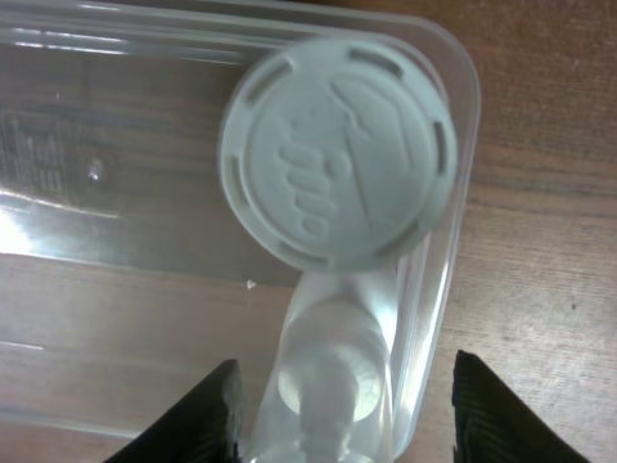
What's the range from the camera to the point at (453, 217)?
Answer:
20.3 centimetres
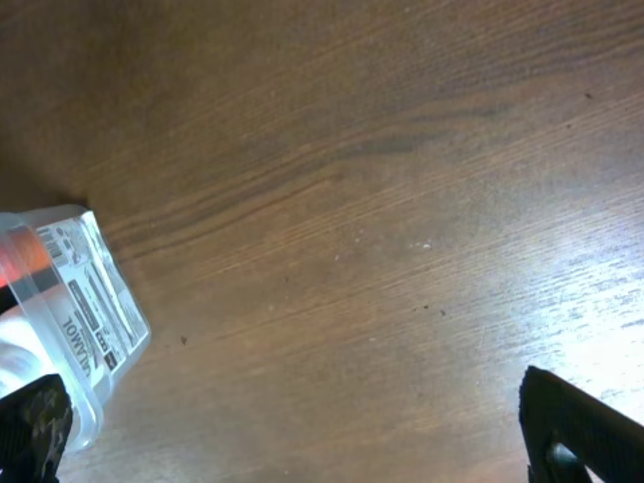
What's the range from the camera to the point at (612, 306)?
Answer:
28.4 centimetres
